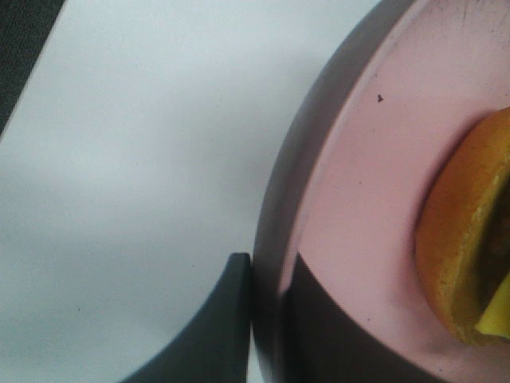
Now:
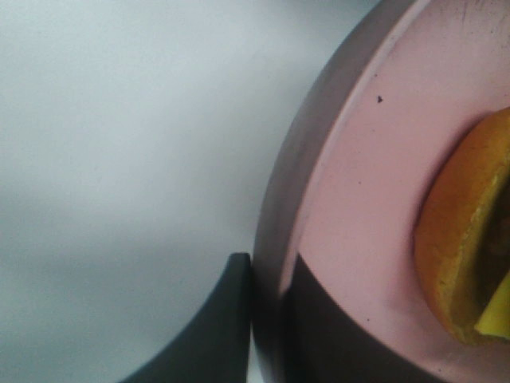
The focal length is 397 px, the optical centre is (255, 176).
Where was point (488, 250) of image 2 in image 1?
moved
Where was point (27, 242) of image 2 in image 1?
[165, 154]
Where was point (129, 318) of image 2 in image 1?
[235, 229]
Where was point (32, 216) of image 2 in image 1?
[169, 132]
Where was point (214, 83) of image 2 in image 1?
[313, 23]
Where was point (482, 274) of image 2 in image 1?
moved
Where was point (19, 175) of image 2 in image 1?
[162, 96]
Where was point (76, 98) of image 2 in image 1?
[206, 31]
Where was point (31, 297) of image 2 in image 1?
[165, 201]
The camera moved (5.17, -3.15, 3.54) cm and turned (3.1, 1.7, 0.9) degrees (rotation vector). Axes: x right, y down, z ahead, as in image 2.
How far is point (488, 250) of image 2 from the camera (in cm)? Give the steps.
In image 1: it moved, so can't triangulate
Depth by eye ≈ 13.8 cm
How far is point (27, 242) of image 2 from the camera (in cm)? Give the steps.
In image 1: (165, 154)
Lens distortion: small
With the camera's turn undone = (165, 154) rotated by (-3.1, -1.7, -0.9) degrees = (152, 177)
Parallax in x = 152 - 27 = 125 px
Pixels from centre = 152 - 255 = -103 px
Depth = (focal length * move right - pixels from centre * move ahead) / parallax = (397 * 5.17 - (-103) * 3.54) / 125 = (2052.49 - (-364.62)) / 125 = 2417.11 / 125 = 19.3 cm
